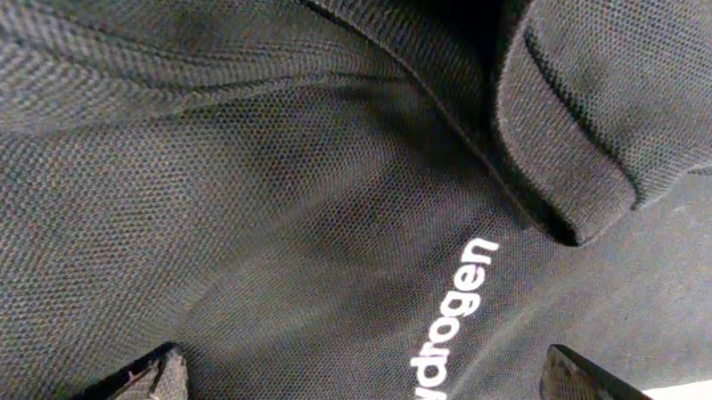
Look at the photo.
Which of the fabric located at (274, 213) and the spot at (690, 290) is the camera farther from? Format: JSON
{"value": "spot at (690, 290)"}
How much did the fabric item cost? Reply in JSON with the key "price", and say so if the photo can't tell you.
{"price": "can't tell from the photo"}
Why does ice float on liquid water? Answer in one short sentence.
Ice floats because it is less dense than liquid water.
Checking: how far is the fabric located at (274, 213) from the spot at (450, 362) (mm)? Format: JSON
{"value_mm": 70}
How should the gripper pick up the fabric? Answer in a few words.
Pinch a raised fold gently
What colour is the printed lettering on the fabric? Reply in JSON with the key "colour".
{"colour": "white"}
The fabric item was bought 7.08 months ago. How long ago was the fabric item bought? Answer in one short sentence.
It was bought 7.08 months ago.
